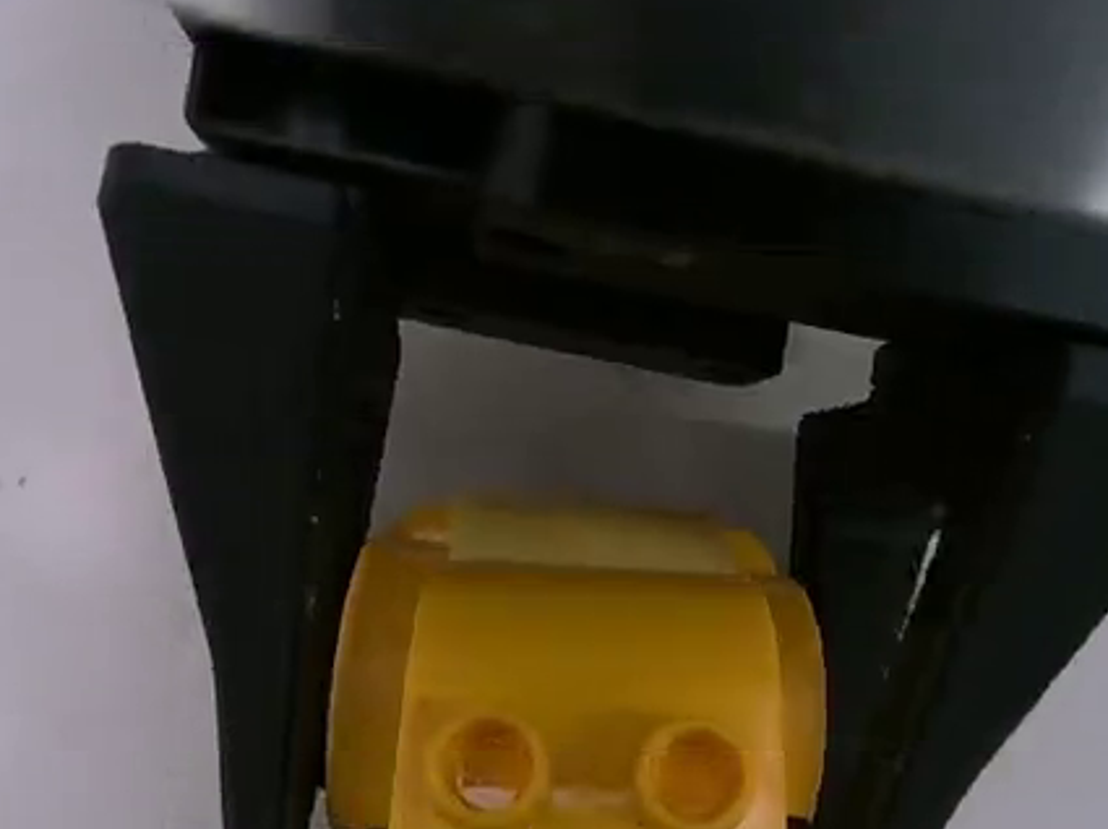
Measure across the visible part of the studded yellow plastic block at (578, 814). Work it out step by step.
True size: about 4.4 cm
Edge pixels: (335, 814), (806, 814)
Apparent size = 806 - 335 = 471 px
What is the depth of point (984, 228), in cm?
8.3
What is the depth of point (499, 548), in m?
0.10
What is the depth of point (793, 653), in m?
0.09
